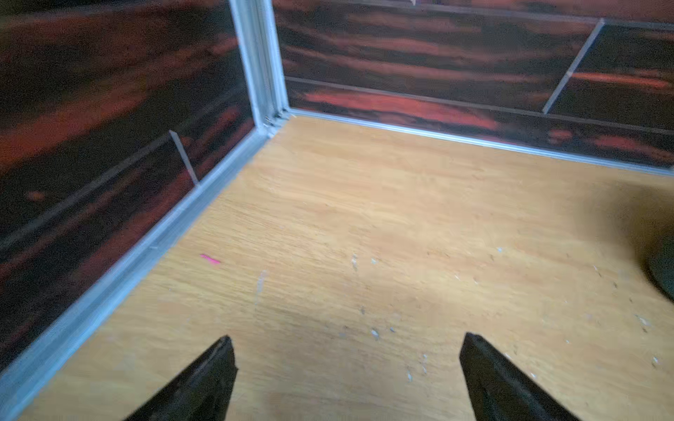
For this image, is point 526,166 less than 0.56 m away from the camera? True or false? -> True.
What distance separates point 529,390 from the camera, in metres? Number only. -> 0.068
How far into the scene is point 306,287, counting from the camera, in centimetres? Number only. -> 20.8
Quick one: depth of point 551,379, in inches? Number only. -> 6.5
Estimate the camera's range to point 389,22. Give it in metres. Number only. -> 0.338
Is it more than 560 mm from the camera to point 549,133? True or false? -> False.
